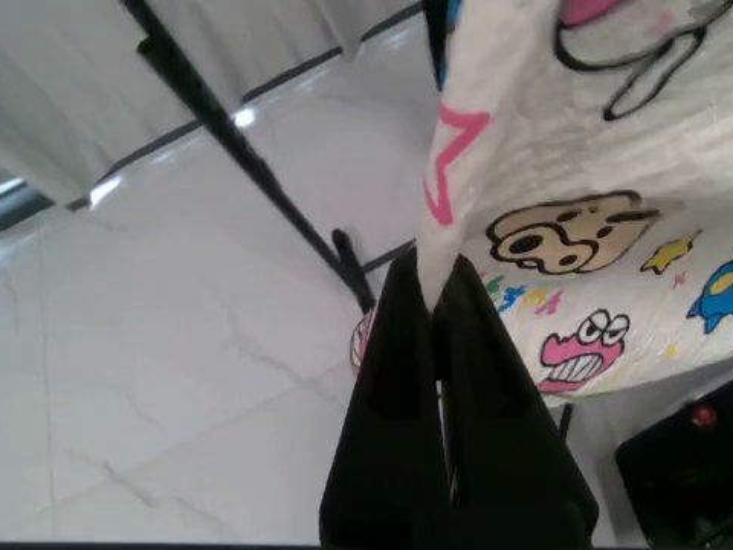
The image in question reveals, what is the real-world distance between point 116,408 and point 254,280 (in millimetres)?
449

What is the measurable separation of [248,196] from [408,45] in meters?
0.655

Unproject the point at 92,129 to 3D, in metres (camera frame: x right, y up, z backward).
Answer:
(-0.787, 0.419, -1.444)

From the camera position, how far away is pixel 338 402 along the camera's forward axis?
41.91 inches

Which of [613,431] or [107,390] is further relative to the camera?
[107,390]

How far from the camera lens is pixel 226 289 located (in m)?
1.269

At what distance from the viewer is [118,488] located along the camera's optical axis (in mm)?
1119

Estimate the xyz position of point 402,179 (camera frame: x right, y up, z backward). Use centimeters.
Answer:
(9.3, 24.4, -126.8)

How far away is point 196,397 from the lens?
1164 millimetres

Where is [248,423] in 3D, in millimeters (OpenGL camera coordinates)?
(-261, -331, -1103)

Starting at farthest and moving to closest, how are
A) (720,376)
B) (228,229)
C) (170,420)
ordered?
1. (228,229)
2. (170,420)
3. (720,376)

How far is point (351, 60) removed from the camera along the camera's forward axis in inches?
58.56

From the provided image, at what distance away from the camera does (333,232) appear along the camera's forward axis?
1.221 metres

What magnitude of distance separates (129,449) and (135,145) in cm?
89.3

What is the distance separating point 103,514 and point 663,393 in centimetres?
114.7

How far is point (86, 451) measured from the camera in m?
1.181

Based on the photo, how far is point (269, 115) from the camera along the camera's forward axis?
4.878ft

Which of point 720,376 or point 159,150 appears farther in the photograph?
point 159,150

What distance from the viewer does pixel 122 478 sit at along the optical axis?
1127 millimetres

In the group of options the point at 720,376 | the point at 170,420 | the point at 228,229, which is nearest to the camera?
the point at 720,376

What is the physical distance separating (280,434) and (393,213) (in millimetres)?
581

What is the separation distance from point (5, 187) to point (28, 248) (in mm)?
190
